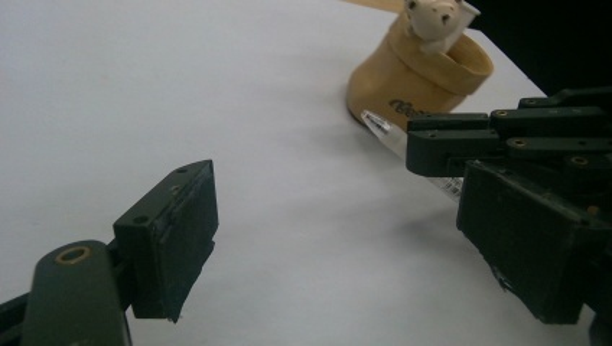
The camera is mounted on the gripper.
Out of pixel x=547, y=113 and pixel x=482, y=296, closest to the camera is pixel x=547, y=113.
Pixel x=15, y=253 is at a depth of 11.9 cm.
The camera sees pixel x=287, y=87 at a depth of 24.8 cm.
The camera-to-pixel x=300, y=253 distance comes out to 16.6 cm.
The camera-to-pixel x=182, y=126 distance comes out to 18.5 cm.
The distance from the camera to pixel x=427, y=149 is 15.0 cm.
